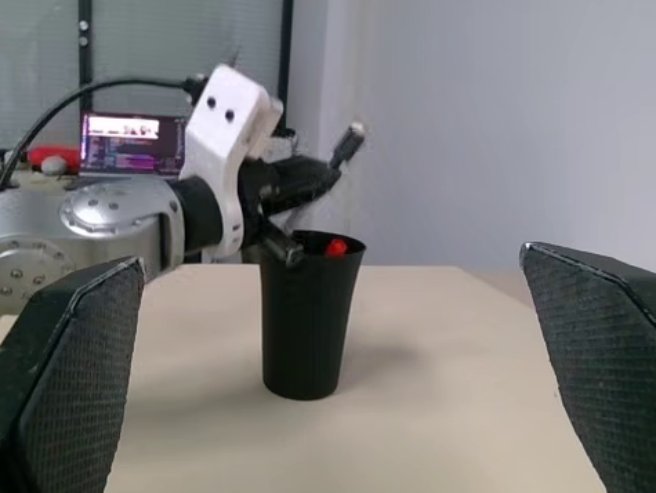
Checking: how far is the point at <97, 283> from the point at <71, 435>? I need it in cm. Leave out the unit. 2.2
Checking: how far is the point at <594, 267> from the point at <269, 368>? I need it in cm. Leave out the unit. 34.3
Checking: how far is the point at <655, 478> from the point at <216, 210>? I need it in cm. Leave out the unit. 27.3
